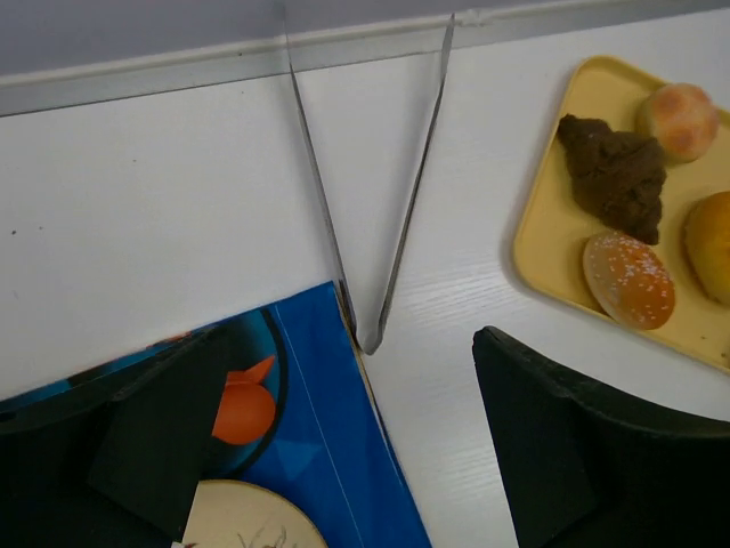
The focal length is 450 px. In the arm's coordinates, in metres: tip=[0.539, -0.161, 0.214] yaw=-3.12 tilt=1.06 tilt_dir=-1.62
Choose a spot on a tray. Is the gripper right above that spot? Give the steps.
Tray: pixel (607, 90)
Going straight down, the gripper lands at: (329, 344)
Error right in the image ≈ 0.239 m
Error up in the image ≈ 0.217 m
Image right, in the arm's axes = (cos(yaw), sin(yaw)) = (cos(-3.12), sin(-3.12)) = (-1.000, -0.022)
Image up, in the arm's axes = (-sin(yaw), cos(yaw)) = (0.022, -1.000)
Move = error right × image right + error up × image up = 0.239 × (-1.000, -0.022) + 0.217 × (0.022, -1.000) = (-0.234, -0.222) m
Goal = tip + move = (0.539, -0.161) + (-0.234, -0.222) = (0.305, -0.383) m
Length of the move = √((-0.234)² + (-0.222)²) = 0.323 m
Lined up (within 0.02 m)? 0.323 ≥ 0.02, so no
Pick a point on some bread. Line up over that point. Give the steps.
Bread: pixel (630, 282)
Going straight down, the gripper lands at: (329, 344)
Error right in the image ≈ 0.218 m
Error up in the image ≈ 0.042 m
Image right, in the arm's axes = (cos(yaw), sin(yaw)) = (cos(-3.12), sin(-3.12)) = (-1.000, -0.022)
Image up, in the arm's axes = (-sin(yaw), cos(yaw)) = (0.022, -1.000)
Move = error right × image right + error up × image up = 0.218 × (-1.000, -0.022) + 0.042 × (0.022, -1.000) = (-0.217, -0.047) m
Goal = tip + move = (0.539, -0.161) + (-0.217, -0.047) = (0.322, -0.208) m
Length of the move = √((-0.217)² + (-0.047)²) = 0.222 m
Lined up to begin with (within 0.02 m)? 0.222 ≥ 0.02, so no
